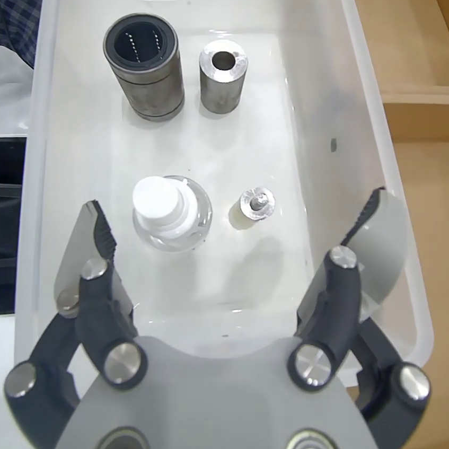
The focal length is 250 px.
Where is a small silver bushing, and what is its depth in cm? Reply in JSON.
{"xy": [222, 60], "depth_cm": 19.8}
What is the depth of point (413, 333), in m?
0.119
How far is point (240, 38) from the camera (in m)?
0.256
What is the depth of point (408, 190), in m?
0.234
